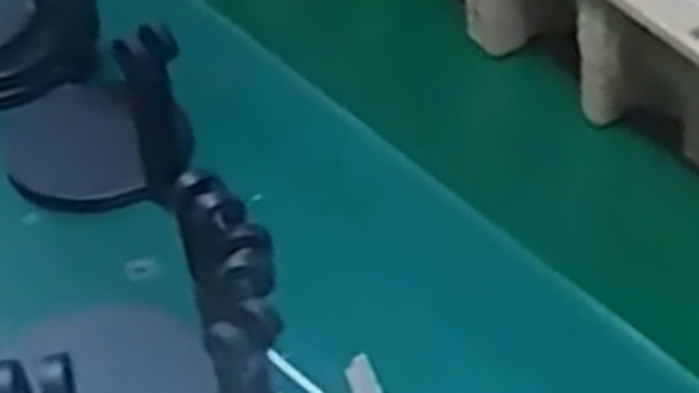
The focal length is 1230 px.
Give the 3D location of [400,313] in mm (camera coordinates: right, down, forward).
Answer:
(27, 61, 644)

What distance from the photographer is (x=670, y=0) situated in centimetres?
62.7

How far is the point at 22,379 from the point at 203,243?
0.328 feet

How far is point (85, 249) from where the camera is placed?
0.663m

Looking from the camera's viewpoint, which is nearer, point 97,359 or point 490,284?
point 97,359

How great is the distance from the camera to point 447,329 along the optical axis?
62.5 centimetres

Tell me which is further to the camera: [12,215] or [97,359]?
[12,215]

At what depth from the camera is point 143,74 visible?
0.629 meters

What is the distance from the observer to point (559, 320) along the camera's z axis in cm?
60.3

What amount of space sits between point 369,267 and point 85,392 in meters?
0.165

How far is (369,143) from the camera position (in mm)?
699

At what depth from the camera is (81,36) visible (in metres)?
0.746

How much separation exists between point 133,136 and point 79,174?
1.39 inches

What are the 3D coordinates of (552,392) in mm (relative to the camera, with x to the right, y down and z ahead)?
(97, 93, 582)

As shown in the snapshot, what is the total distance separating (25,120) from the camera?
0.729 metres

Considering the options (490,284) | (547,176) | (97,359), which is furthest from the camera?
(547,176)

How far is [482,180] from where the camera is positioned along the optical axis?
2.511ft

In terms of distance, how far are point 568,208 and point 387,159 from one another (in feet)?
0.403

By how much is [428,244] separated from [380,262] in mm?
28

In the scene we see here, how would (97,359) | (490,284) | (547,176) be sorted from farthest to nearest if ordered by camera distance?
(547,176) → (490,284) → (97,359)

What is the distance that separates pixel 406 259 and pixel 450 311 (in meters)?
0.043

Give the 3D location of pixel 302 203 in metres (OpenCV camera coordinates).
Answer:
(-0.026, 0.004, 0.702)
